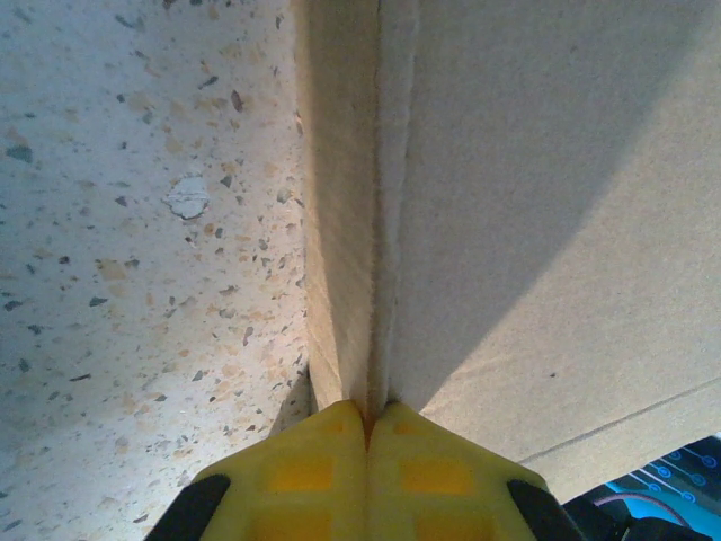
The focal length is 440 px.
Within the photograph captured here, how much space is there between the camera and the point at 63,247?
0.230 feet

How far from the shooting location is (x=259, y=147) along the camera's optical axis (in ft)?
0.288

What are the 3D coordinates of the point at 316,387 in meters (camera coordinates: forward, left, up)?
(0.122, 0.012, -0.033)

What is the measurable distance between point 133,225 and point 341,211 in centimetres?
3.7

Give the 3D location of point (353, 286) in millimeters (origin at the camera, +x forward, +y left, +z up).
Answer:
(86, 1, -3)

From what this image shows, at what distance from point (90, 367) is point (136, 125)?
0.045 meters

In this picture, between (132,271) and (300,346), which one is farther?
(300,346)

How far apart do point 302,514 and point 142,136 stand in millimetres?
64

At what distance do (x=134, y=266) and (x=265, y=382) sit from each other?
4.8 cm

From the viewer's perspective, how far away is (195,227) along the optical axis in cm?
8.5

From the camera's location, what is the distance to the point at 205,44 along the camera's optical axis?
0.074 m

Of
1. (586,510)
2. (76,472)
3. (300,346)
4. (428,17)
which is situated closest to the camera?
(428,17)

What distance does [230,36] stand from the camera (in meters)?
0.076

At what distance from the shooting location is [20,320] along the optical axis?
0.228ft

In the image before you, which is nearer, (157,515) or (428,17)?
(428,17)

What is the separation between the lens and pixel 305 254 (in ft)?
0.348

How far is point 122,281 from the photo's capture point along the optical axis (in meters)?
0.079

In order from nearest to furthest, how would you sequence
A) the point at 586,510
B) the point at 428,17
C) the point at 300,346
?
the point at 428,17 < the point at 300,346 < the point at 586,510

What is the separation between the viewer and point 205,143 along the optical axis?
0.080 metres

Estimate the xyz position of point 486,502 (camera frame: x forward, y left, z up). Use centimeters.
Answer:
(6.1, -1.8, -3.3)

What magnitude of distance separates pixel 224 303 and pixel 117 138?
0.040m

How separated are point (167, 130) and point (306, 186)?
3.2 cm

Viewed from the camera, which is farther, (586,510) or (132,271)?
(586,510)
